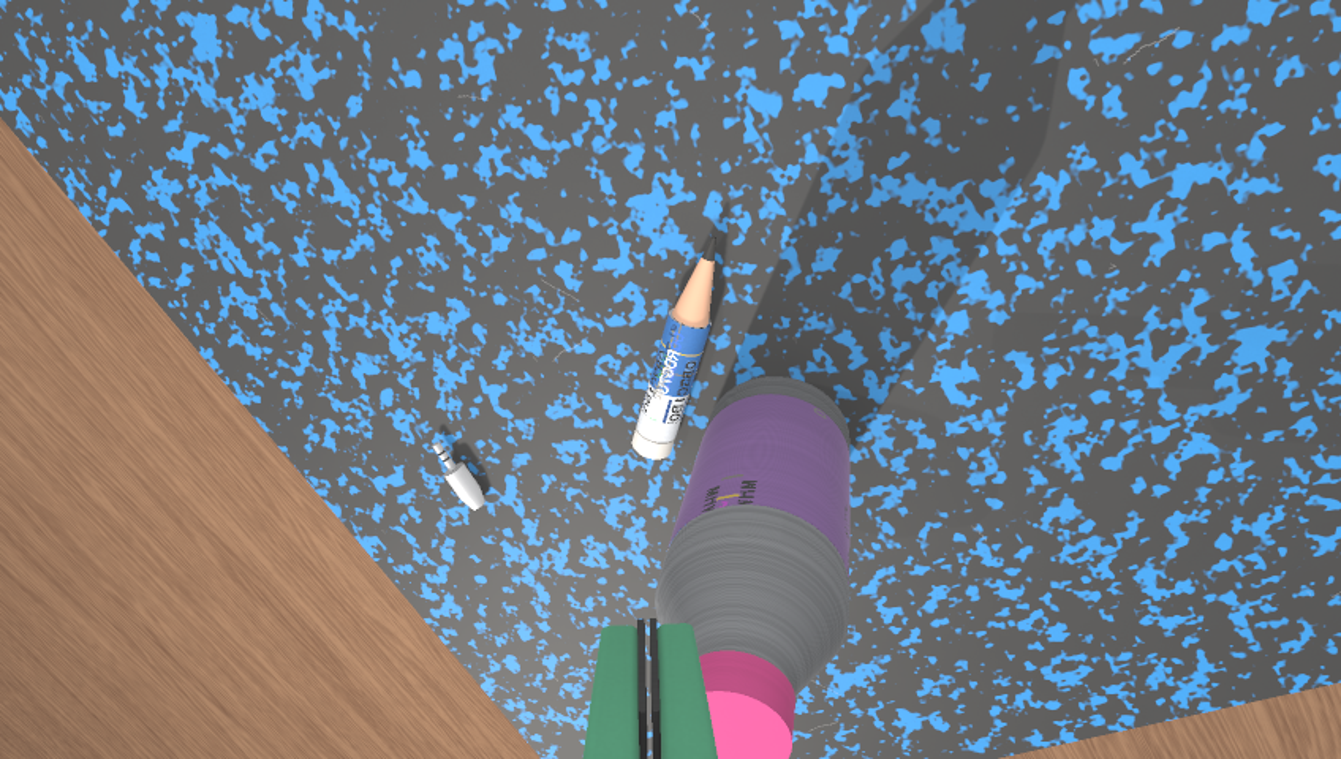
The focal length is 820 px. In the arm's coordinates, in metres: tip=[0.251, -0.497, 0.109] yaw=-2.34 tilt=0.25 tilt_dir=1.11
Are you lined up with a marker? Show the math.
Marker: at (676, 362)
Spot straight below the gripper: (757, 286)
Gap right in the picture: about -0.027 m
Gap up in the picture: about -0.026 m
Picture right, in the arm's axes = (cos(yaw), sin(yaw)) = (cos(-2.34), sin(-2.34)) = (-0.696, -0.718)
Picture up, in the arm's axes = (-sin(yaw), cos(yaw)) = (0.718, -0.696)
Move = gap right * picture right + gap up * picture up = -0.027 * (-0.696, -0.718) + (-0.026) * (0.718, -0.696) = (0.000, 0.037) m
New position = tip + move = (0.251, -0.497) + (0.000, 0.037) = (0.251, -0.460) m
Length of the move = sqrt(0.000^2 + 0.037^2) = 0.037 m
Lined up (within 0.02 m)? 0.037 >= 0.02, so no
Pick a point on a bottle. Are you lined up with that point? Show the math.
Bottle: at (763, 558)
Spot straight below the gripper: (757, 286)
Gap right in the picture: about 0.014 m
Gap up in the picture: about -0.038 m
Picture right, in the arm's axes = (cos(yaw), sin(yaw)) = (cos(-2.34), sin(-2.34)) = (-0.696, -0.718)
Picture up, in the arm's axes = (-sin(yaw), cos(yaw)) = (0.718, -0.696)
Move = gap right * picture right + gap up * picture up = 0.014 * (-0.696, -0.718) + (-0.038) * (0.718, -0.696) = (-0.037, 0.016) m
New position = tip + move = (0.251, -0.497) + (-0.037, 0.016) = (0.214, -0.481) m
Length of the move = sqrt((-0.037)^2 + 0.016^2) = 0.040 m
Lined up (within 0.02 m)? 0.040 >= 0.02, so no
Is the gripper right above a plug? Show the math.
Plug: at (460, 479)
Spot straight below the gripper: (757, 286)
Gap right in the picture: about -0.122 m
Gap up in the picture: about -0.092 m
Picture right, in the arm's axes = (cos(yaw), sin(yaw)) = (cos(-2.34), sin(-2.34)) = (-0.696, -0.718)
Picture up, in the arm's axes = (-sin(yaw), cos(yaw)) = (0.718, -0.696)
Move = gap right * picture right + gap up * picture up = -0.122 * (-0.696, -0.718) + (-0.092) * (0.718, -0.696) = (0.019, 0.152) m
New position = tip + move = (0.251, -0.497) + (0.019, 0.152) = (0.270, -0.345) m
Length of the move = sqrt(0.019^2 + 0.152^2) = 0.153 m
Lined up (within 0.02 m)? 0.153 >= 0.02, so no
